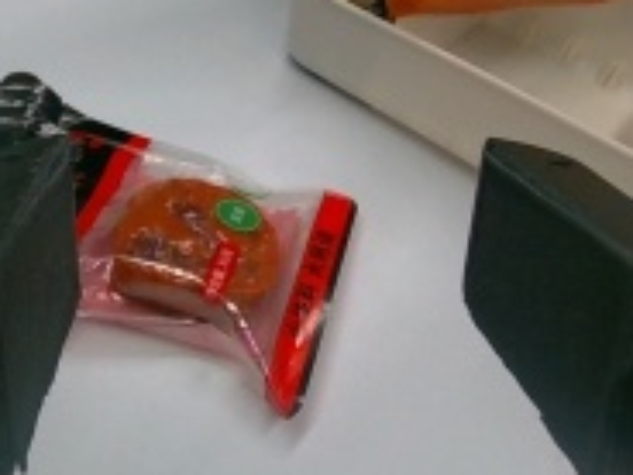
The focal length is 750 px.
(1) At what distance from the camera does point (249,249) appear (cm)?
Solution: 26.4 cm
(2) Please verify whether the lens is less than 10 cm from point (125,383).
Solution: no
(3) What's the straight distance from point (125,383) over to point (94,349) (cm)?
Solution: 1.7 cm
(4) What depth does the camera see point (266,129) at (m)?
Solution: 0.342 m
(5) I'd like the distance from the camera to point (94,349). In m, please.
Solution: 0.245 m
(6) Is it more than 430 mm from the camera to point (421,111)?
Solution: no
